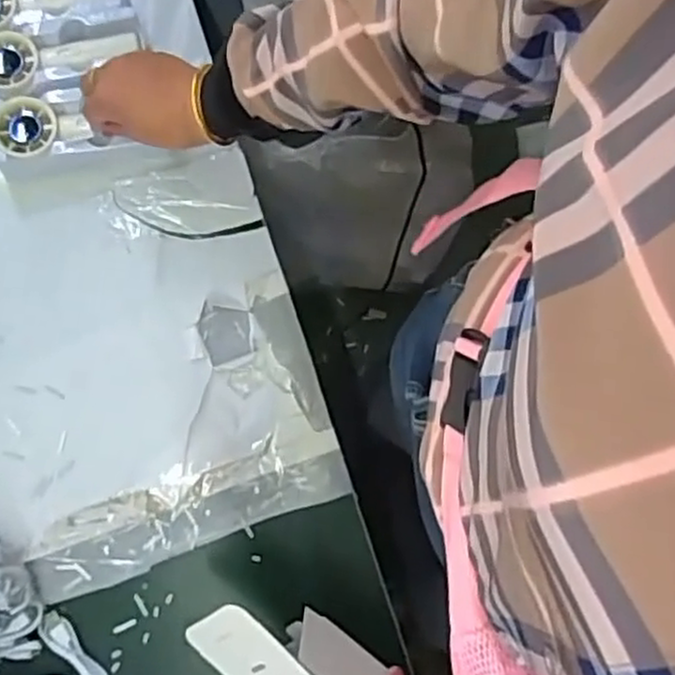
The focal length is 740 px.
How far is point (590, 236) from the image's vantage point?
0.213 meters

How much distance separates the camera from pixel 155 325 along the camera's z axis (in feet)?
2.199

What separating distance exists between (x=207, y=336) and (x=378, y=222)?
0.573 m

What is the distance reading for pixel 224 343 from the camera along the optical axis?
0.674 metres

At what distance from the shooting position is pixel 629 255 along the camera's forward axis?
20.2 cm

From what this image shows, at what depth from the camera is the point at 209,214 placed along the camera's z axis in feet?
2.266

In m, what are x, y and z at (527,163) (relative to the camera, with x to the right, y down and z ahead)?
(0.112, -0.108, 0.444)

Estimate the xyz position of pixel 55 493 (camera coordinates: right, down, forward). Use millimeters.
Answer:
(-247, 128, 643)

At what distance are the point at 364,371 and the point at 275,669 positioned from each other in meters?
0.958

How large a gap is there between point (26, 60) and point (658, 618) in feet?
2.161

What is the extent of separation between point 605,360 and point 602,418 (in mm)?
16

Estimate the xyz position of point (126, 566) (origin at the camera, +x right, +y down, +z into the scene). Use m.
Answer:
(-0.184, 0.188, 0.646)

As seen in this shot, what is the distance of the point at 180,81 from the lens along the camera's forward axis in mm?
546

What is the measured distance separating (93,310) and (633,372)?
0.553 m

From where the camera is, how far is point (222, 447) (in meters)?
0.668

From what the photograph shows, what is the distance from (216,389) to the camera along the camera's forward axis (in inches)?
26.27

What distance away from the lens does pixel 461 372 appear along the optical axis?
410 mm

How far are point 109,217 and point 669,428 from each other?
58.1 centimetres
